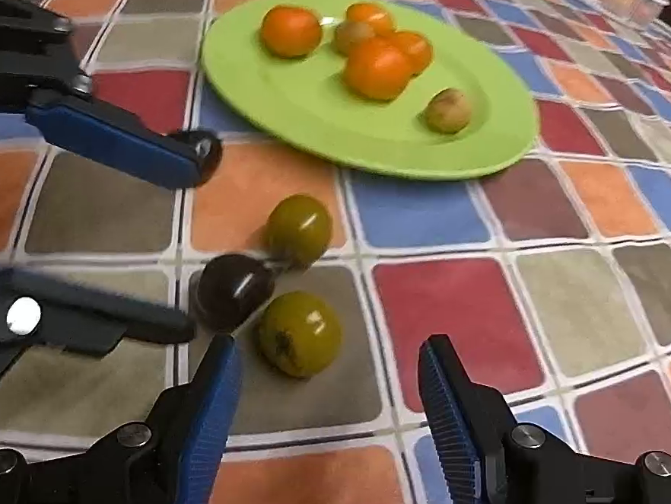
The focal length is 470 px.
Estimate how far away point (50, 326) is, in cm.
9.5
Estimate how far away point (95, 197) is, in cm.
19.6
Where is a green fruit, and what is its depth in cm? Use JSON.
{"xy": [300, 328], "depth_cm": 14.8}
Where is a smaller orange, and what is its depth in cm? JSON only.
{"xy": [291, 33], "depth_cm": 27.5}
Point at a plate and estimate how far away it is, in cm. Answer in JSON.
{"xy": [300, 101], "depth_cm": 26.5}
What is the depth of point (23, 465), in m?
0.06
